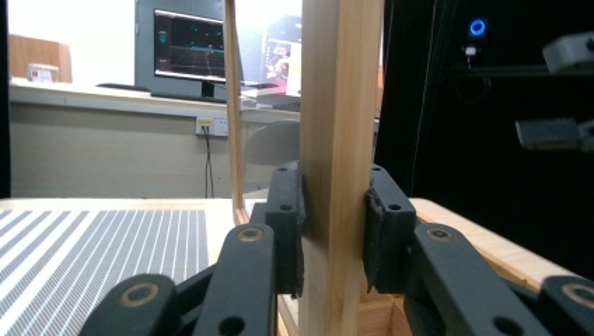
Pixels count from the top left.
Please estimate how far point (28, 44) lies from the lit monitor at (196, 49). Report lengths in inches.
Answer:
125.6 in
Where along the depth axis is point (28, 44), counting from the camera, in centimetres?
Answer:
358.9 cm
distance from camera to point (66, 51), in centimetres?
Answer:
369.3 cm
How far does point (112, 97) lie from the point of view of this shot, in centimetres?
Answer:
141.2 cm
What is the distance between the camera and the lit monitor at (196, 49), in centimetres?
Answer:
185.7 cm
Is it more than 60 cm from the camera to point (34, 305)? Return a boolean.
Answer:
False
